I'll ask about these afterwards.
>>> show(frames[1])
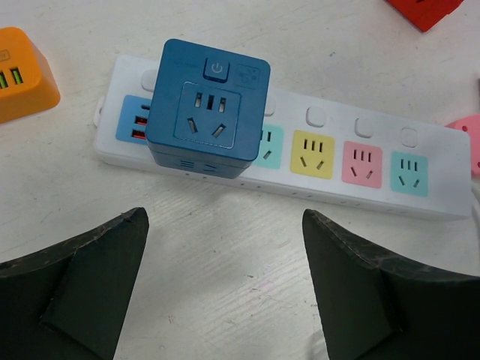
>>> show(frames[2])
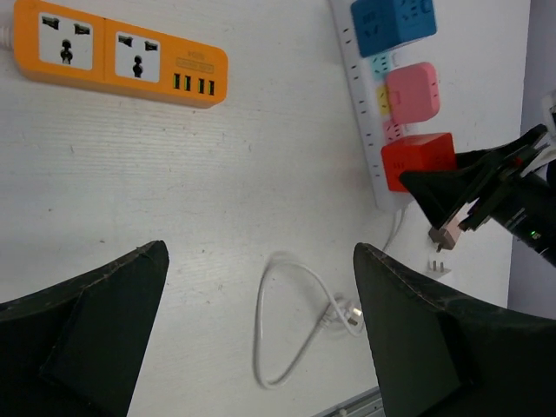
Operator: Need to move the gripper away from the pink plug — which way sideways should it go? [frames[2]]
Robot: left
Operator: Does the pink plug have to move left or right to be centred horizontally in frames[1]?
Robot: left
